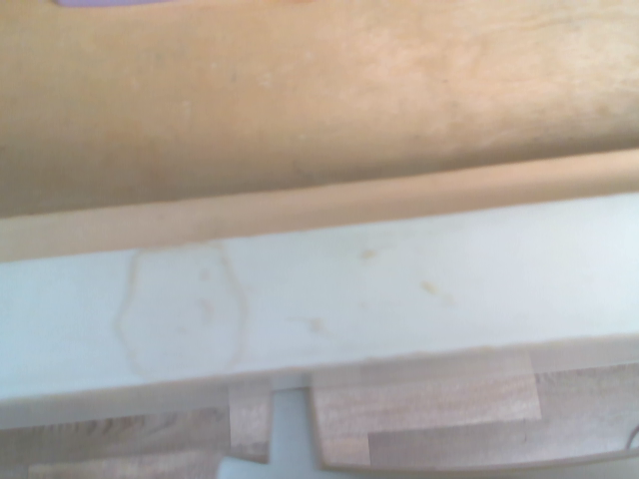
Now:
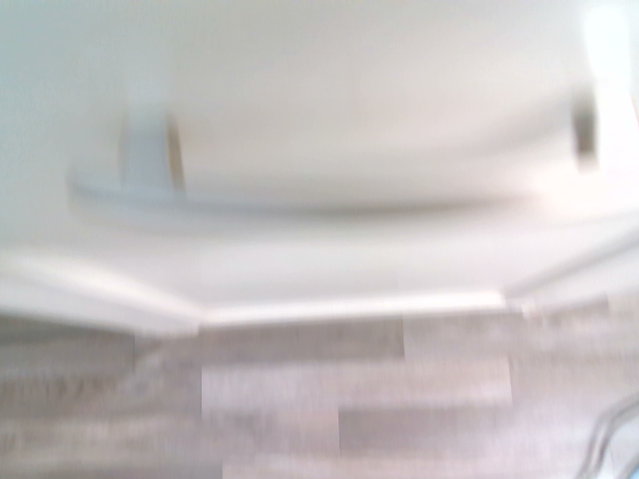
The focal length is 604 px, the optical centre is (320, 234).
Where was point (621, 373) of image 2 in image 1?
out of view
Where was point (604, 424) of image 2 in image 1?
out of view
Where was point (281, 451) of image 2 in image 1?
out of view
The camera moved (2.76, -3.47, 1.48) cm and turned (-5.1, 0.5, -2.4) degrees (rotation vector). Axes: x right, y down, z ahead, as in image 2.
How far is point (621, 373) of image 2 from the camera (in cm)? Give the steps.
In image 1: out of view, so can't triangulate
Depth ≈ 73.0 cm
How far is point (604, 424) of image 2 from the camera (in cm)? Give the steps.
In image 1: out of view, so can't triangulate
Depth ≈ 72.3 cm
